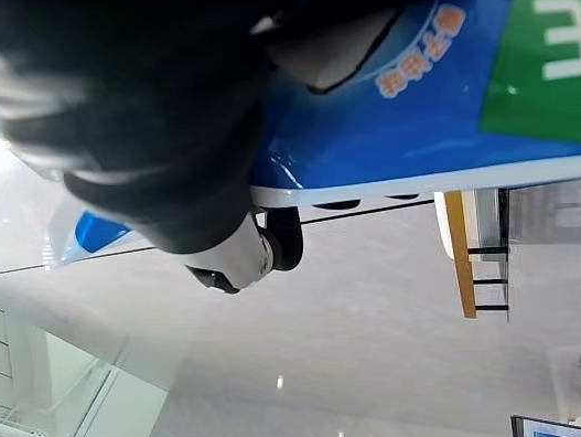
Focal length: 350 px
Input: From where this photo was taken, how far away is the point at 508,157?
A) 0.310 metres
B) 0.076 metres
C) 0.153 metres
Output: B
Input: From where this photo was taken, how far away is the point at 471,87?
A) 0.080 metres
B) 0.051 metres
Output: A
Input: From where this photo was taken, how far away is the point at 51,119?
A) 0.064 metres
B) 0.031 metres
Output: A
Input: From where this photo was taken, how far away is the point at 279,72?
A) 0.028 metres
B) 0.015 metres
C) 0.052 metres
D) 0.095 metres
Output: D
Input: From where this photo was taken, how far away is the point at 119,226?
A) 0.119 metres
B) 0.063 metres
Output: A
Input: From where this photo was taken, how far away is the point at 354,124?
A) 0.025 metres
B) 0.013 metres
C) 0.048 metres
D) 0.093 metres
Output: D
